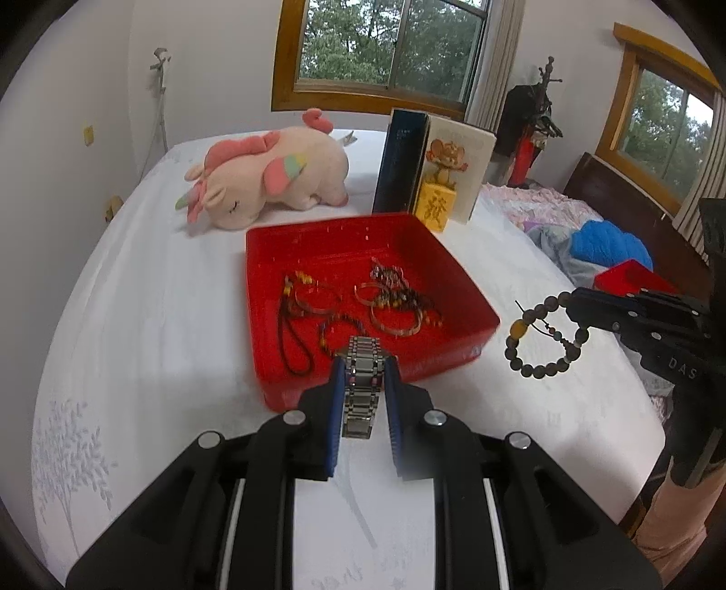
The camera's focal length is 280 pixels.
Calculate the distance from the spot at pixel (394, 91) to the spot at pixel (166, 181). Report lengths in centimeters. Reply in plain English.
The segment joining the spot at pixel (394, 91) and the spot at pixel (166, 181) has a length of 177.9 centimeters.
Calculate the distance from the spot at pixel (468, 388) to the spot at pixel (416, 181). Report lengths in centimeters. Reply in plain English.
The segment joining the spot at pixel (468, 388) and the spot at pixel (416, 181) has a length of 32.7 centimeters.
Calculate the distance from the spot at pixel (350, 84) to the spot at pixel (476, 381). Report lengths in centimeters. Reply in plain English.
The segment joining the spot at pixel (350, 84) and the spot at pixel (476, 381) has a length of 201.8 centimeters.
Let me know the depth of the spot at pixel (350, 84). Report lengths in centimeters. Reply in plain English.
Relative to the camera, the spot at pixel (350, 84) sits at a depth of 152.3 centimeters.
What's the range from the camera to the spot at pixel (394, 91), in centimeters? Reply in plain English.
The spot at pixel (394, 91) has a depth from the camera of 164.0 centimeters.
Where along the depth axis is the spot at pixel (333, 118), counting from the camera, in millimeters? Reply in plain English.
The spot at pixel (333, 118) is at a depth of 1600 millimeters.
